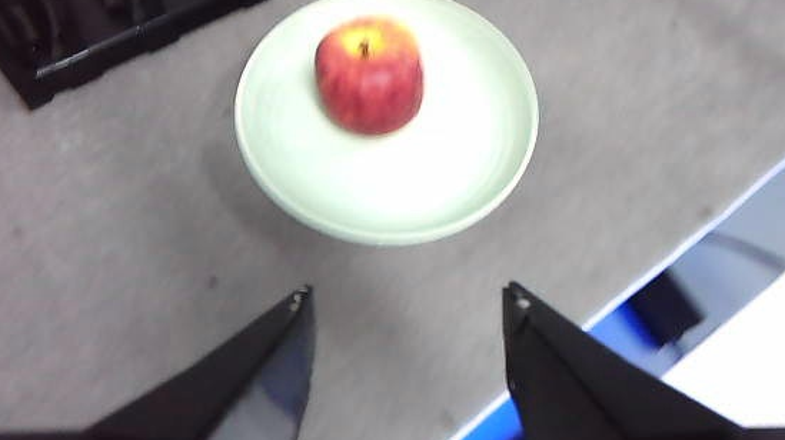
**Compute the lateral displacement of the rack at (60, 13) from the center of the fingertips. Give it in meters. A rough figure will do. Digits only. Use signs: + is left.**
+0.24

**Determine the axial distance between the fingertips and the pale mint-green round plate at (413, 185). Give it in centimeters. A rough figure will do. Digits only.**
28

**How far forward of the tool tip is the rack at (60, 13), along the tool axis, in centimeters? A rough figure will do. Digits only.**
35

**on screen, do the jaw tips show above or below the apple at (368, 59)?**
Below

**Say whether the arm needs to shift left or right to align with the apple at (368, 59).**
left

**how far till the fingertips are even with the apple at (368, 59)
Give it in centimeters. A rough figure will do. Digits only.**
28

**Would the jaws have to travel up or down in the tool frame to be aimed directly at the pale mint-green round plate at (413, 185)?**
down

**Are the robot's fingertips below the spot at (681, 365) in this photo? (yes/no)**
No

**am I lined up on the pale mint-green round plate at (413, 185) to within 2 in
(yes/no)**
No

